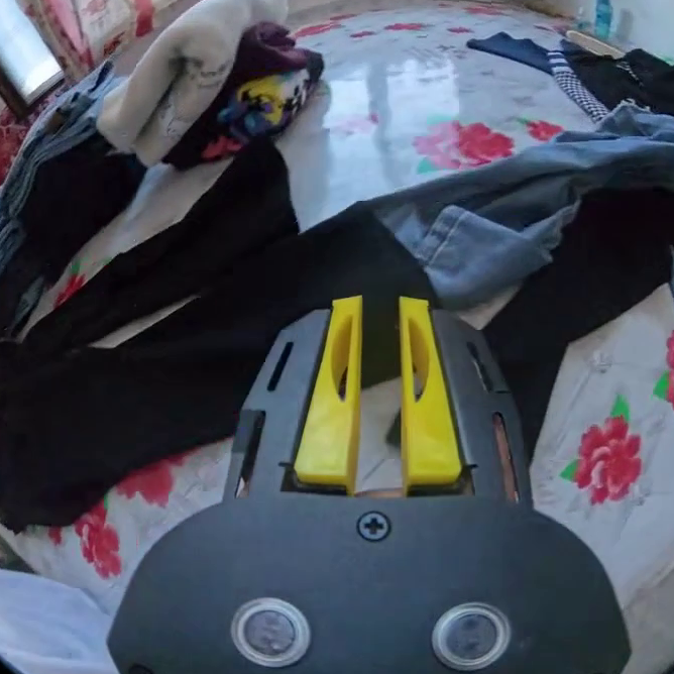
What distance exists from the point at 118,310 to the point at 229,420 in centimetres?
23.6

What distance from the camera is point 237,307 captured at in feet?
0.884

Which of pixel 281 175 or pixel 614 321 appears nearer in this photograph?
pixel 614 321

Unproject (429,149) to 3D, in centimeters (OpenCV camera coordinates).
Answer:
(11.3, -23.4, 29.2)

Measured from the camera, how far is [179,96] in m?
0.255

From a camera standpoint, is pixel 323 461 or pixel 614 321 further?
pixel 614 321

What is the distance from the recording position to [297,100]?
336mm

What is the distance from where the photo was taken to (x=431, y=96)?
0.336 meters

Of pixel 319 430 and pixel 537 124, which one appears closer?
pixel 319 430

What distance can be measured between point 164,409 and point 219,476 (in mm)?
93

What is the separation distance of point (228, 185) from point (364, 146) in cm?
18.3

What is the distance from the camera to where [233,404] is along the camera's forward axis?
24.2 cm

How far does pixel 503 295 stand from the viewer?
0.215 meters

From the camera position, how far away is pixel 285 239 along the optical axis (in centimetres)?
28.0

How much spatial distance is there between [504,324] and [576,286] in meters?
0.087

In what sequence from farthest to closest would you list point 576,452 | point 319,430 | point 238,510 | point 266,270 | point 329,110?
1. point 329,110
2. point 266,270
3. point 576,452
4. point 319,430
5. point 238,510

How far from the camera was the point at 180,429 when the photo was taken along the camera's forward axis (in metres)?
0.247

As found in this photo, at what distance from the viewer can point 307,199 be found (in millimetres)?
306

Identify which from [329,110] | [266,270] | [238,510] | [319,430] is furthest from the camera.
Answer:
[329,110]

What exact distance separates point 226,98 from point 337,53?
1.452ft

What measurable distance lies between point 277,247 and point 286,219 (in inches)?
1.44

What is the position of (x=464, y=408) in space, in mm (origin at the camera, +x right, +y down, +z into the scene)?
(35, 20, 71)

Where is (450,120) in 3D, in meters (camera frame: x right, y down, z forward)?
(0.158, -0.306, 0.305)
